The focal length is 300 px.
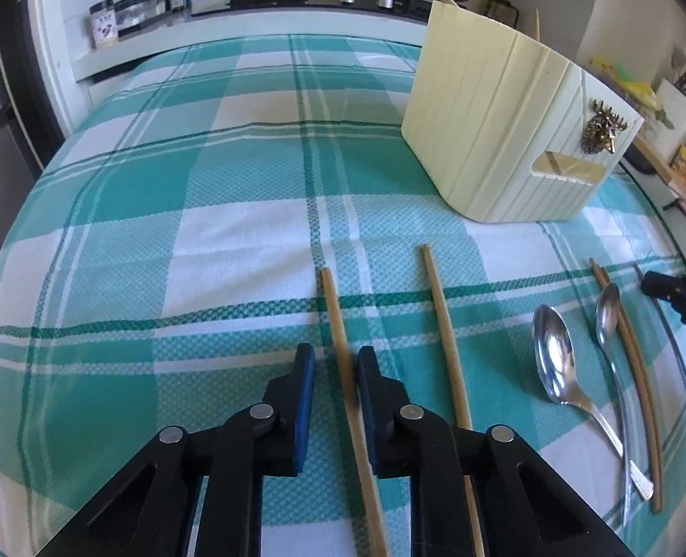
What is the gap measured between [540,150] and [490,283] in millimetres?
84

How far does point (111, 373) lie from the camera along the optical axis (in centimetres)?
10.3

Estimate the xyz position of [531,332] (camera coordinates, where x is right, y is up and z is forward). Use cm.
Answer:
(10.8, -3.1, 14.4)

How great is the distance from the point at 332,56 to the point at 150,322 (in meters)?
0.418

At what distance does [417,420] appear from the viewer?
0.075m

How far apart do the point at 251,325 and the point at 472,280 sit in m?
0.119

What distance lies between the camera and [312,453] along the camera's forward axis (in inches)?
4.03

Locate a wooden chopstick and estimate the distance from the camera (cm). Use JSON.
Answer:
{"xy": [336, 317], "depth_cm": 13.4}

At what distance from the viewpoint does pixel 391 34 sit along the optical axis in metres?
0.415

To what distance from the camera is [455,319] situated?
0.143 m

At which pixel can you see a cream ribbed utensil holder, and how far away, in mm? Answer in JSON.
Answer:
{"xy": [510, 120], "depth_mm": 121}

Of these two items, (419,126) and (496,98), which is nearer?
(496,98)

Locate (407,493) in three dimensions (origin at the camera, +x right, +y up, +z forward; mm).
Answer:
(27, -87, 96)

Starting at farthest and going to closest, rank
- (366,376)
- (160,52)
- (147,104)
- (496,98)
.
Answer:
(160,52) → (147,104) → (496,98) → (366,376)

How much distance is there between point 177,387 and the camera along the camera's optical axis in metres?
0.107

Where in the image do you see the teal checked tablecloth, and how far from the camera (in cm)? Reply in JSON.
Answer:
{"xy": [190, 201], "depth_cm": 16.4}

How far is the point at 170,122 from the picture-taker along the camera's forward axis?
215 millimetres

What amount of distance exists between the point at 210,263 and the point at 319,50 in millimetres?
401

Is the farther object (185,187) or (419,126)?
(419,126)

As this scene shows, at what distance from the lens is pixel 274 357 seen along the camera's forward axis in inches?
4.80
